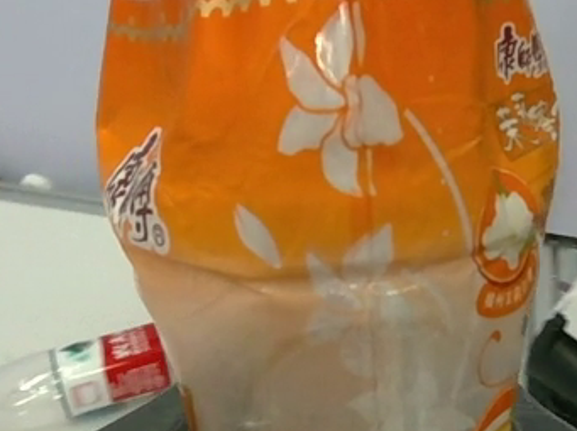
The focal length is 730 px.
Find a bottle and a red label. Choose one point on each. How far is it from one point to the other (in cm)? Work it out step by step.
Bottle: at (54, 386), depth ≈ 61.5 cm
Red label: at (134, 355), depth ≈ 63.8 cm
Offset across the image ≈ 6.4 cm
Depth offset = 63.8 - 61.5 = 2.3 cm
Straight-line distance = √(offset across the image² + depth offset²) = √(6.4² + 2.3²) = 6.8 cm
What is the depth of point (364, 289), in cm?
7.0
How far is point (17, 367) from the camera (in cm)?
63.3
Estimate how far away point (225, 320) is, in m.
0.07
